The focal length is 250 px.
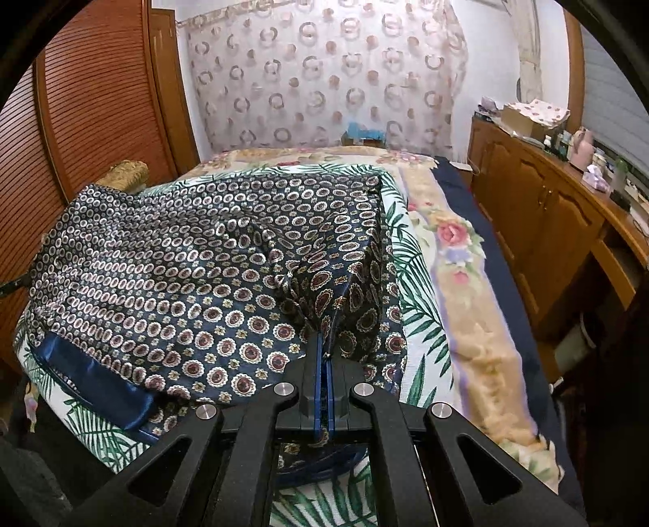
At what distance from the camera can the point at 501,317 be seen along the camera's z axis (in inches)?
19.56

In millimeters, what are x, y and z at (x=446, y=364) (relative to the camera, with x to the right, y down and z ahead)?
(103, 73, 187)

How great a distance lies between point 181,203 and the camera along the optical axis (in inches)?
13.35

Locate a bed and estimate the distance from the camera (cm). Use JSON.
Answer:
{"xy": [466, 283], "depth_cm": 58.1}

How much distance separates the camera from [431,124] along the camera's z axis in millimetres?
1582

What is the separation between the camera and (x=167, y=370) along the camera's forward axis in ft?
0.456

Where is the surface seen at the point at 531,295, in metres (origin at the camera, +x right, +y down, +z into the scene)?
(1.072, 0.100, 0.998)

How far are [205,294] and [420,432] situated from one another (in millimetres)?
187

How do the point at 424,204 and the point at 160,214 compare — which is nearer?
the point at 160,214

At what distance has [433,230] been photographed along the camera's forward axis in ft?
2.490

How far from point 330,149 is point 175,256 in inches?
51.62

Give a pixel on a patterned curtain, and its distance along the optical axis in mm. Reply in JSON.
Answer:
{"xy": [324, 77], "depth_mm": 1510}

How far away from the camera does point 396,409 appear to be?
6.4 cm

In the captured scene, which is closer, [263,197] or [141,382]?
[141,382]

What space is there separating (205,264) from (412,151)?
1.990 metres

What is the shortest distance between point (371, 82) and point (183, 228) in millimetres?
1899

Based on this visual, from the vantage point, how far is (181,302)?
188mm

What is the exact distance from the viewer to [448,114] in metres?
1.491

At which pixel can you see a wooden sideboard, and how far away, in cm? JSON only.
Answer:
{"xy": [539, 211], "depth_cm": 87.6}

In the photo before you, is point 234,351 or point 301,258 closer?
point 234,351
